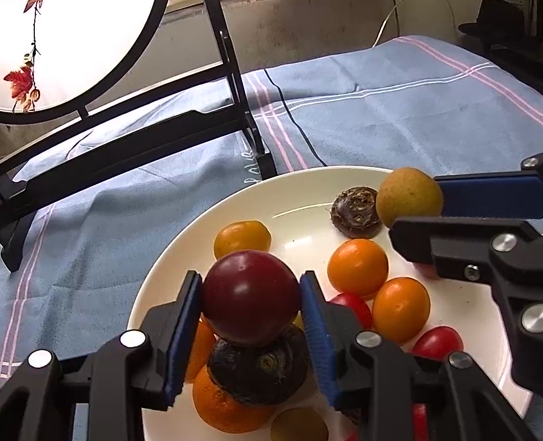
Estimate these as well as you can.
point <274, 152> camera depth: 14 inches
straight-line distance point <43, 284> to point <274, 152>: 12 inches
lens-to-point <492, 247> distance: 3 inches
nearer the camera, point <405, 135> or point <227, 11>: Point <405, 135>
closer to viewer point <307, 156> vs point <371, 49>: Point <307, 156>
depth of point <43, 284>: 10 inches
